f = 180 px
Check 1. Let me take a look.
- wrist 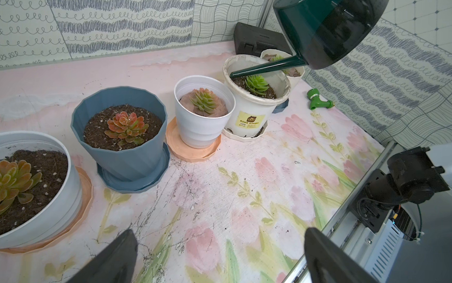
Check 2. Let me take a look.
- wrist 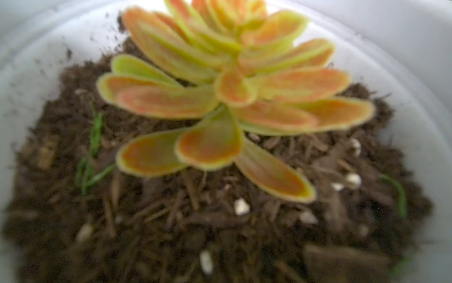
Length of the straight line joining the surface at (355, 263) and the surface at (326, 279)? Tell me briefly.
About 2.4 inches, straight-line.
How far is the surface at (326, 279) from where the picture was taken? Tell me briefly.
About 3.3 inches.
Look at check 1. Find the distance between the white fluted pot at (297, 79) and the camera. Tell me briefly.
Estimated at 19.6 inches.
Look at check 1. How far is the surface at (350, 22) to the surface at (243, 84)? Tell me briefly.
Looks like 8.7 inches.
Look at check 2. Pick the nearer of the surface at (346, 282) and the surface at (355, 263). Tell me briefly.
The surface at (346, 282) is the nearer one.
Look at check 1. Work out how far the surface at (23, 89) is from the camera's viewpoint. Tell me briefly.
15.7 inches, roughly.
